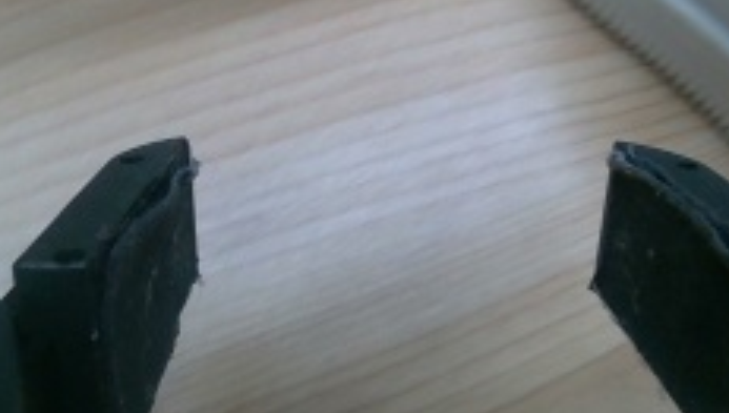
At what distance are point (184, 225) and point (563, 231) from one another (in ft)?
0.277

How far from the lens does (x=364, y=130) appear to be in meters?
0.150

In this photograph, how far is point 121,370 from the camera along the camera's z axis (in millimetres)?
72

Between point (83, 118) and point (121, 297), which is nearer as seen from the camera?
point (121, 297)

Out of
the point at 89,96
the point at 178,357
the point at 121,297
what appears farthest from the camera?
the point at 89,96

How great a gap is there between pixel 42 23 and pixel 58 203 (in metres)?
0.047

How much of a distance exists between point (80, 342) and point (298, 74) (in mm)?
98

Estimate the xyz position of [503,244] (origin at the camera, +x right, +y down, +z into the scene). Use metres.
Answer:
(0.028, 0.007, 0.143)

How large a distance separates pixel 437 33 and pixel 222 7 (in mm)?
52

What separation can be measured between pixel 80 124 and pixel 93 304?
3.47 inches

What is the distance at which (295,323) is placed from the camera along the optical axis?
13.1 cm

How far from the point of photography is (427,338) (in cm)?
13.3

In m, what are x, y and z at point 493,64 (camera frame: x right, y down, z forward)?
(0.030, -0.034, 0.161)

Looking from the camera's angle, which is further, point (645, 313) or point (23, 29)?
point (23, 29)

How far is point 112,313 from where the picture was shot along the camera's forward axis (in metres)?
0.069

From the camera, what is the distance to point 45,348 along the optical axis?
0.068 meters

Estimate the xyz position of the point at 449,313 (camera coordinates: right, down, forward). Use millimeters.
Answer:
(16, 20, 135)

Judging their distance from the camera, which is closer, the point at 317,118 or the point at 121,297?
the point at 121,297

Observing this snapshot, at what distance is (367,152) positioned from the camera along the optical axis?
14.8 centimetres

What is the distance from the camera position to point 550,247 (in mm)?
143

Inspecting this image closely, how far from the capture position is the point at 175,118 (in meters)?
0.147

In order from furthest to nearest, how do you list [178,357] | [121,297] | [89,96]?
[89,96]
[178,357]
[121,297]
